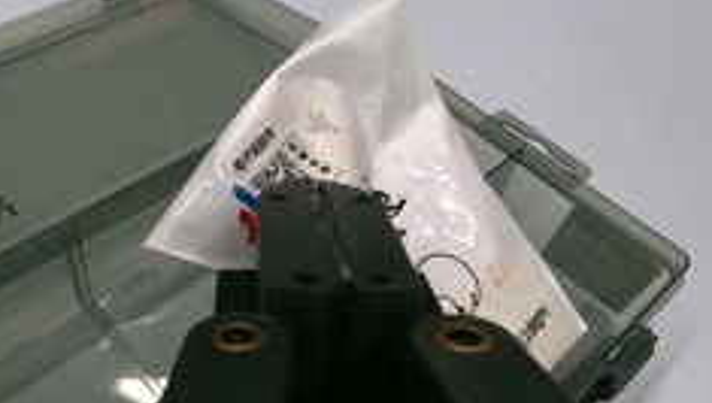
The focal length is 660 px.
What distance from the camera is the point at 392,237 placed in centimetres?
9.3

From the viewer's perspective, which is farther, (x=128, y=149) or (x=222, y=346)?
(x=128, y=149)

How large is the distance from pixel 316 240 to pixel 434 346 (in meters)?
0.03

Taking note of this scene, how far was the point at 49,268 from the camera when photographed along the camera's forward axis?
19.2 centimetres

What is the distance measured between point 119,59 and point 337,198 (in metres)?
0.22

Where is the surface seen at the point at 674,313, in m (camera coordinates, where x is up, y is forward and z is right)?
(-0.042, 0.259, 0.117)

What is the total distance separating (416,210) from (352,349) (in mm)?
44

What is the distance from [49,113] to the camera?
0.850 ft

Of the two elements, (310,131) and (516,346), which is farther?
(310,131)

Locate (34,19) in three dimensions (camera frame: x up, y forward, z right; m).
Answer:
(0.084, 0.289, -0.147)

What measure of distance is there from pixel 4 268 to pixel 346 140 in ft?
0.40

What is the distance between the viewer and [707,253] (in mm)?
283

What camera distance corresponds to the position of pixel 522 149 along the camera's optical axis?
244mm

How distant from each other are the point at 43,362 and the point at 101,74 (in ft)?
0.45

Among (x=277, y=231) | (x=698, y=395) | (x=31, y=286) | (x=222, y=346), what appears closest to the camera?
(x=222, y=346)

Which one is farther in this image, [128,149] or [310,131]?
[128,149]

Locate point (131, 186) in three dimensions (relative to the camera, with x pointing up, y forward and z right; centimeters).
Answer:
(0.5, 19.9, -7.0)

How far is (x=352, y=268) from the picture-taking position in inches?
3.31

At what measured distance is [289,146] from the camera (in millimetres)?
105

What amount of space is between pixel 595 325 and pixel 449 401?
196 mm

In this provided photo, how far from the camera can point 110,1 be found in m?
0.31

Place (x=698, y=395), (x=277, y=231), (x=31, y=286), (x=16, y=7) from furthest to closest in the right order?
(x=16, y=7) → (x=698, y=395) → (x=31, y=286) → (x=277, y=231)

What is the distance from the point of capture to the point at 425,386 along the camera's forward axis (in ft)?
0.23
